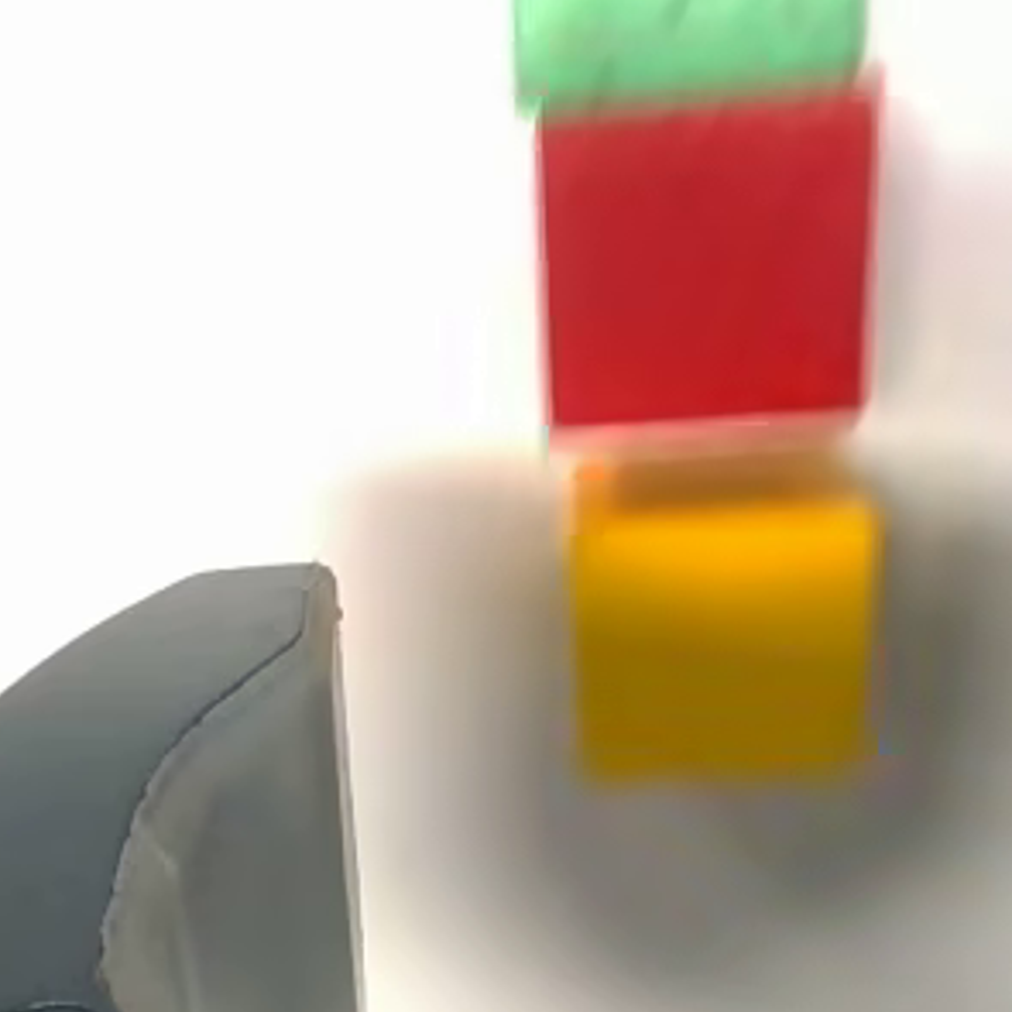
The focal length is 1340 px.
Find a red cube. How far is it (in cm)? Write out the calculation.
Pixel: (708, 228)
Edge pixels: (542, 270), (867, 251)
Span in the image = sqrt((867 - 542)^2 + (270 - 251)^2) = 326 px
Actual span: about 3.9 cm
Distance from the camera = focal length * actual span / span in the image = 1340 * 3.9 / 326 = 16.0 cm
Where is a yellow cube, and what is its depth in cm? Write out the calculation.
Pixel: (722, 578)
Edge pixels: (725, 468), (725, 780)
Span in the image = 780 - 468 = 312 px
Actual span: about 4.5 cm
Distance from the camera = focal length * actual span / span in the image = 1340 * 4.5 / 312 = 19.3 cm
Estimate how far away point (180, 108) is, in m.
0.204
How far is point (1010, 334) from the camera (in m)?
0.196
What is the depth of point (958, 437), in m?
0.204
